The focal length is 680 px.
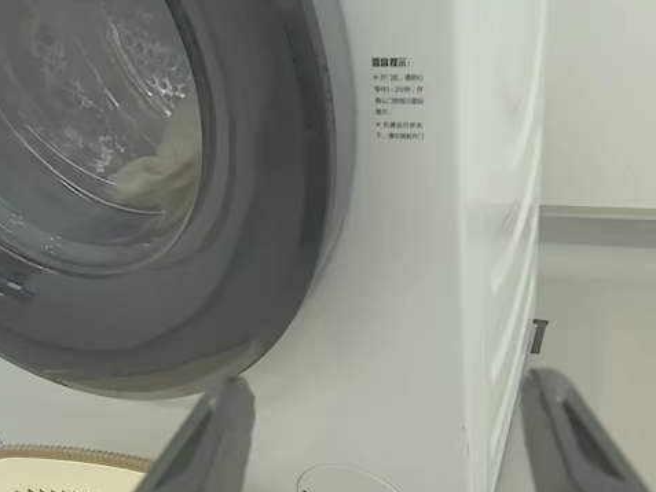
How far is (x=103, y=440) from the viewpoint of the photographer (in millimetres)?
665

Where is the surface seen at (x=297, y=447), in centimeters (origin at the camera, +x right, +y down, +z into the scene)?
(-2.6, 17.1, 56.7)

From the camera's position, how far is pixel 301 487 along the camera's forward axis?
0.59 m

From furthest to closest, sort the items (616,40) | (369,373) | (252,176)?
1. (616,40)
2. (369,373)
3. (252,176)

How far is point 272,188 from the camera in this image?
0.39 metres

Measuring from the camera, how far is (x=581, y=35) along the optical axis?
914mm

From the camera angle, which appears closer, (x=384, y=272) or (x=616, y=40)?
(x=384, y=272)

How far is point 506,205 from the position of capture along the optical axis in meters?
0.52

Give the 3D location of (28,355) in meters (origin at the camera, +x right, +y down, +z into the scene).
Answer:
(-0.237, 0.088, 0.556)

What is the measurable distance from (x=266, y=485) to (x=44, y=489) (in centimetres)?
21.3

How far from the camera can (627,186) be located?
991mm

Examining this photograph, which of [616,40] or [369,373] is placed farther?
[616,40]

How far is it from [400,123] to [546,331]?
597mm

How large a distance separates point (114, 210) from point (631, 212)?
2.520 feet

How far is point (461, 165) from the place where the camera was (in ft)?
1.28

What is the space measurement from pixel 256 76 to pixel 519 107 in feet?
0.81

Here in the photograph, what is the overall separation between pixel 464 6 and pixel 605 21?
642mm

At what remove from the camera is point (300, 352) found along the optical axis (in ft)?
1.67

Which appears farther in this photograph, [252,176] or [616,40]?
[616,40]

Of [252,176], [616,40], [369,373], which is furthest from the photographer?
[616,40]

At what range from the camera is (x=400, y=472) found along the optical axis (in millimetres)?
539

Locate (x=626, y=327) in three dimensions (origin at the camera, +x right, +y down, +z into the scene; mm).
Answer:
(401, 110, 882)

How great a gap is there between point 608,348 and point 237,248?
1.995 ft
